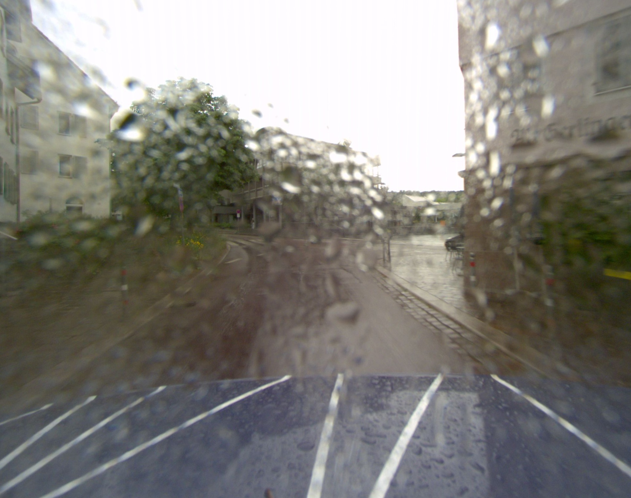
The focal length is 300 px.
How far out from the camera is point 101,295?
25.1 ft

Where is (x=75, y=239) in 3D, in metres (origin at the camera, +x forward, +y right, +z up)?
(9.55, -7.08, 0.34)

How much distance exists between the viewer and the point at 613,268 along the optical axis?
366cm

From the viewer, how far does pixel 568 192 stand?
16.3 ft

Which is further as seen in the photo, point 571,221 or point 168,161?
point 168,161

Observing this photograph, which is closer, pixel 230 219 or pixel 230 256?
pixel 230 256

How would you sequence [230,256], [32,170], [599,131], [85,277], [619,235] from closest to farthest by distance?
[619,235]
[599,131]
[85,277]
[230,256]
[32,170]

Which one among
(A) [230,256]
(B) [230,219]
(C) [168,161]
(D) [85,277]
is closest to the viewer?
(D) [85,277]

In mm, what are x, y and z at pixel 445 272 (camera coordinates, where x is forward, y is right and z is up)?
(9512, 4276, -750)

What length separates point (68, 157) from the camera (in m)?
22.8

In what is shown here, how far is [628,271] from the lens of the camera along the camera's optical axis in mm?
3451

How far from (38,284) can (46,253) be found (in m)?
0.79

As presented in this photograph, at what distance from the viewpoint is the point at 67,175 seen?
27.6m

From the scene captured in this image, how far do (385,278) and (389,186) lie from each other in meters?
27.3

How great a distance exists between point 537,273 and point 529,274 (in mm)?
129

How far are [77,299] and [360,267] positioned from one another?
332 inches

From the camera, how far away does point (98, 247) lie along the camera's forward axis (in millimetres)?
10937

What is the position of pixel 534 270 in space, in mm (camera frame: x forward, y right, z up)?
(5512, 4289, -426)

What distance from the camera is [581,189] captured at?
4.87m

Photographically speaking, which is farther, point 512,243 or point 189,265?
point 189,265

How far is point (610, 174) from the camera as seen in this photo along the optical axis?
15.0 feet

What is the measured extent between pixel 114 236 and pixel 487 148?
13735 mm

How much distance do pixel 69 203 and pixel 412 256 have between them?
24188 mm
